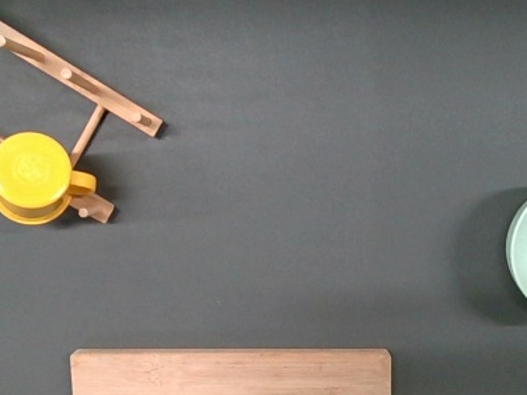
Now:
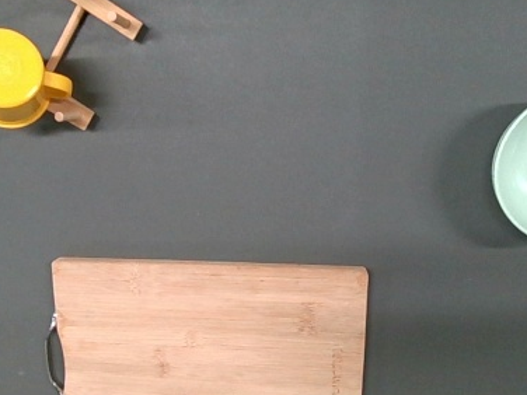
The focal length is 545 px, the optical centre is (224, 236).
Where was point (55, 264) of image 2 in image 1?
[74, 356]
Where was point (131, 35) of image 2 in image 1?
[151, 132]
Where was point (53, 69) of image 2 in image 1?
[75, 166]
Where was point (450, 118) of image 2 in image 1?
[461, 203]
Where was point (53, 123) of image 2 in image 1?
[75, 218]
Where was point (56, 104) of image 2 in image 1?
[78, 199]
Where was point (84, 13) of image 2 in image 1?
[105, 112]
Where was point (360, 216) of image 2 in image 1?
[380, 299]
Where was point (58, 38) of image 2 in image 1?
[79, 136]
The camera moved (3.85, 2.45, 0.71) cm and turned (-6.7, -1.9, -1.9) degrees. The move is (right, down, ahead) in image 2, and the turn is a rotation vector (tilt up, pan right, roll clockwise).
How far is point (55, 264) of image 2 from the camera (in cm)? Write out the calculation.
In image 1: (74, 356)
Lens distortion: small
Without the rotation = (74, 356) rotated by (6.7, 1.9, 1.9) degrees = (93, 285)
Disparity in x = 93 - 55 = 38 px
Pixels from centre = 93 - 224 = -131 px
Depth = (focal length * move right - pixels from centre * move ahead) / disparity = (545 * 3.85 - (-131) * 0.71) / 38 = (2098.25 - (-93.01)) / 38 = 2191.26 / 38 = 57.7 cm
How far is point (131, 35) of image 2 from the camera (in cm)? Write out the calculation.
In image 1: (151, 132)
Lens distortion: small
Without the rotation = (151, 132) rotated by (6.7, 1.9, 1.9) degrees = (172, 63)
Disparity in x = 172 - 131 = 41 px
Pixels from centre = 172 - 224 = -52 px
Depth = (focal length * move right - pixels from centre * move ahead) / disparity = (545 * 3.85 - (-52) * 0.71) / 41 = (2098.25 - (-36.92)) / 41 = 2135.17 / 41 = 52.1 cm
